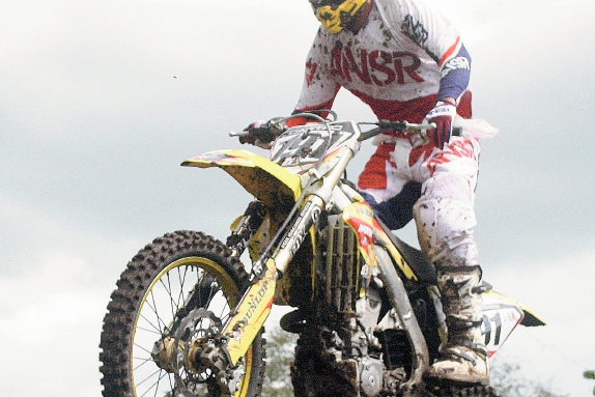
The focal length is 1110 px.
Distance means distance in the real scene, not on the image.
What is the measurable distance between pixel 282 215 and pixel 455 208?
1.51 m

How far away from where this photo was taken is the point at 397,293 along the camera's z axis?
7640mm

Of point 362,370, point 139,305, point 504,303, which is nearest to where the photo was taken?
point 139,305

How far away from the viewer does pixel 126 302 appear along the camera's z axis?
19.3 ft

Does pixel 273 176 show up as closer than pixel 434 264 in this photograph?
Yes

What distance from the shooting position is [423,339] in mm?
7893

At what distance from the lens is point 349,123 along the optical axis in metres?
7.53

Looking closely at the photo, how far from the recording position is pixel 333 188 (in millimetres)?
7121

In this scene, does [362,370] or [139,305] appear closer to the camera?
[139,305]

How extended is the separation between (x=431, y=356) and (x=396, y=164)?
1445 millimetres

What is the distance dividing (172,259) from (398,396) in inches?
83.9

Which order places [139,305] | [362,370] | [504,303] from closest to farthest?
[139,305] < [362,370] < [504,303]

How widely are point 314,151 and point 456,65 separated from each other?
1310 mm

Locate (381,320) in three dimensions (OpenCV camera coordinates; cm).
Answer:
(58, 84, 767)

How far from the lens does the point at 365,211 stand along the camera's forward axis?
742 centimetres

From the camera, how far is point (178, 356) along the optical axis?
5.97 m

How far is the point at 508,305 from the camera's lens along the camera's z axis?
28.7ft

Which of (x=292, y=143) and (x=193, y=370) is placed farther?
(x=292, y=143)

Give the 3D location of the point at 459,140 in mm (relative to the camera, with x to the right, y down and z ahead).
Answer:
(1184, -421, 8311)

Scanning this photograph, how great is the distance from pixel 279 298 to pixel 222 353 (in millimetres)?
956

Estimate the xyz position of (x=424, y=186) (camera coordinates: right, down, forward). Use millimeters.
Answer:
(913, -86, 8141)

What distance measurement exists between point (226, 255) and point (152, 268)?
60cm

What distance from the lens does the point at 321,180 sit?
7.01 metres
